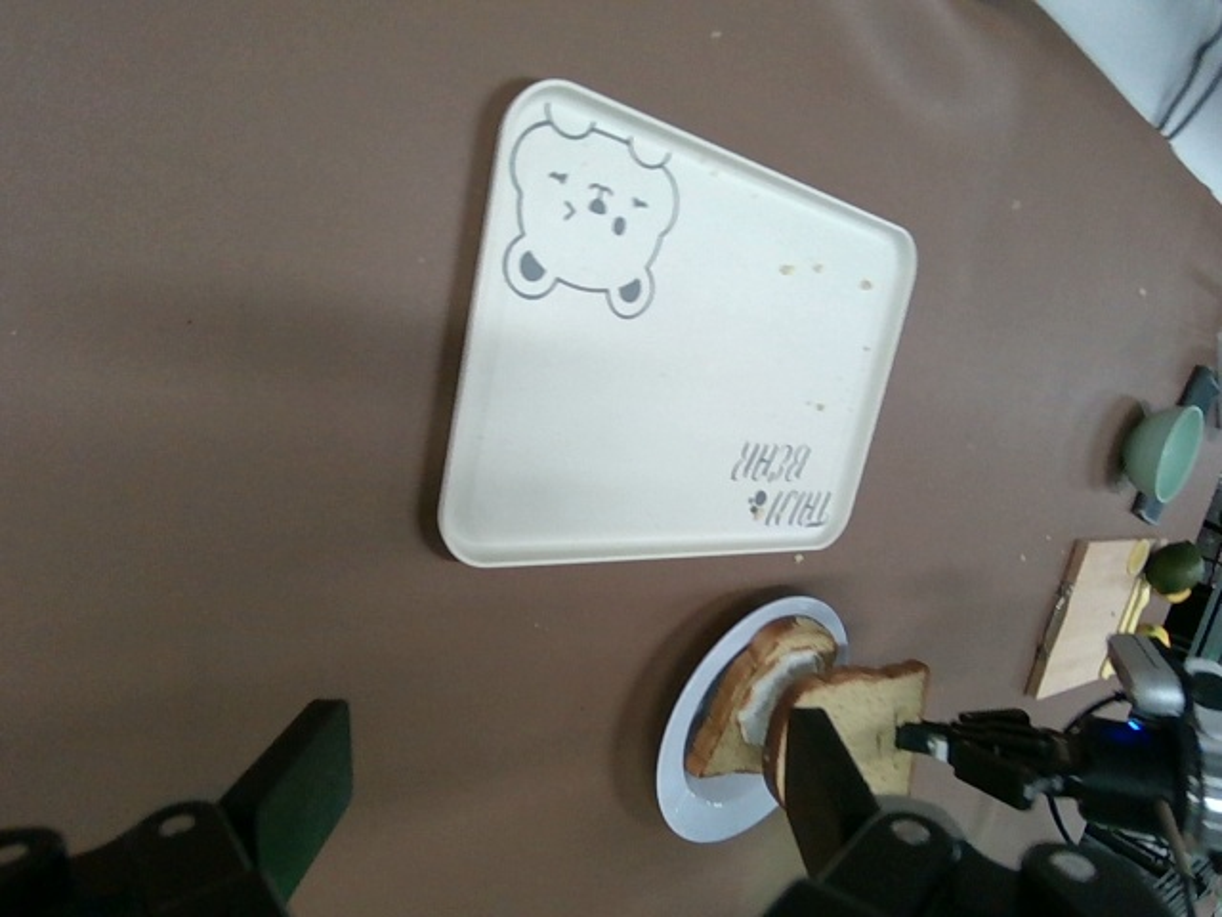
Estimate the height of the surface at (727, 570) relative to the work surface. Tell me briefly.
It's 0.000 meters up.
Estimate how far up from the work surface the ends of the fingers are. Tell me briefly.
The tips are 0.253 meters up.
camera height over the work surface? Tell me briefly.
The camera is at 0.367 meters.
